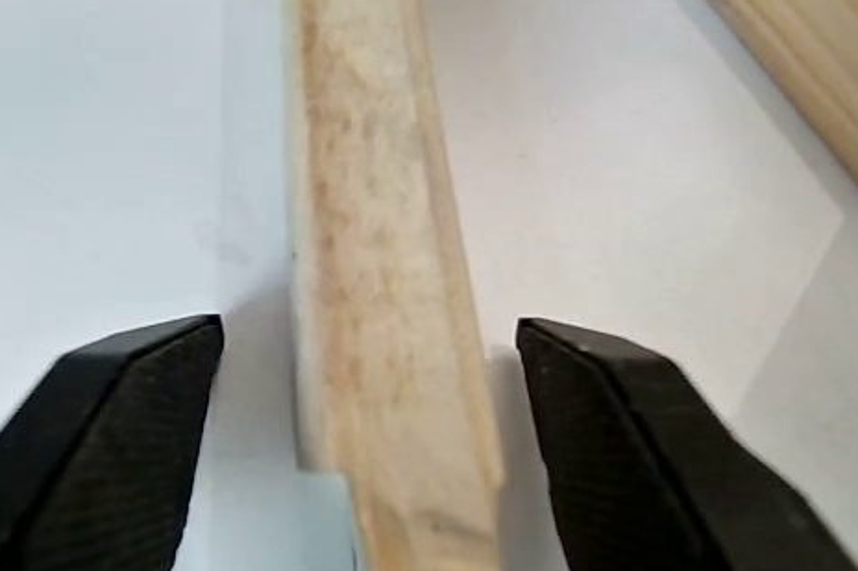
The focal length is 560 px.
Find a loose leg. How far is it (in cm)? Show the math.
Pixel: (379, 257)
Opposite edges: (294, 272), (460, 245)
Size in pixels = sqrt((460 - 294)^2 + (272 - 245)^2) = 168 px
Real size: about 2.4 cm
Depth = focal length * real size / size in pixels = 560 * 2.4 / 168 = 8.0 cm
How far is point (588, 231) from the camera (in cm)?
11.7
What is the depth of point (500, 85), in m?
0.13
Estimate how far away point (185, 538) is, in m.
0.08
